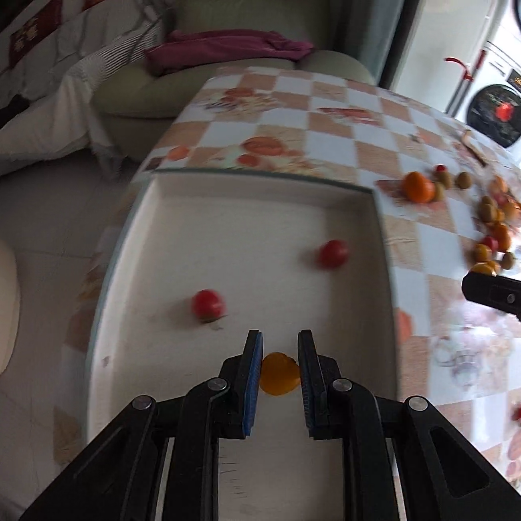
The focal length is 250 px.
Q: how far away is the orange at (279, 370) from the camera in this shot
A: 11 centimeters
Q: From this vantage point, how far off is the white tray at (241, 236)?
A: 21 centimeters
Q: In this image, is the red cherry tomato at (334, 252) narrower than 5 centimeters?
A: Yes
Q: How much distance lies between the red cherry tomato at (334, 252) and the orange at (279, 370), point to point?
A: 11 centimeters
